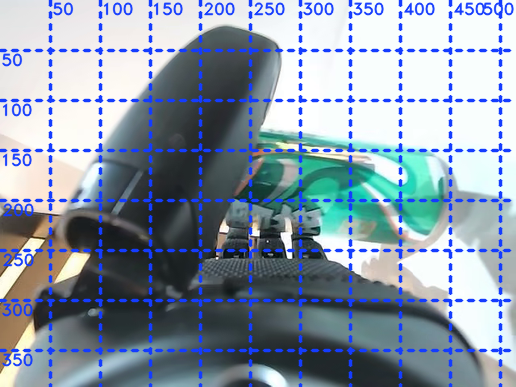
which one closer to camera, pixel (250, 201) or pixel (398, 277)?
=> pixel (250, 201)
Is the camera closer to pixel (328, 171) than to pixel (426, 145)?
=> yes
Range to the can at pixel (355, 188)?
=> about 13.1cm
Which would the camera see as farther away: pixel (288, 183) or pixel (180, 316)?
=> pixel (288, 183)
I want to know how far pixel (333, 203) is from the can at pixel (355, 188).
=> about 1.4cm
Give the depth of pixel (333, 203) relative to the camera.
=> about 13.1cm
